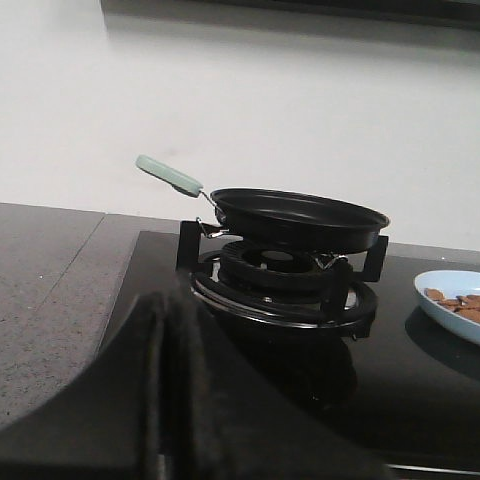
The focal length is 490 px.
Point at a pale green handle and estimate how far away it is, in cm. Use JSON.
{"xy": [177, 179], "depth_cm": 41.0}
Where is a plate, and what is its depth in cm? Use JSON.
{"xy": [453, 282], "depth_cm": 52.8}
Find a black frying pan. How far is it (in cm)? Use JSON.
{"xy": [239, 212], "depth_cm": 41.5}
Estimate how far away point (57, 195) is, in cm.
75.4
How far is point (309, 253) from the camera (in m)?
0.406
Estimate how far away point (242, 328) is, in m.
0.395
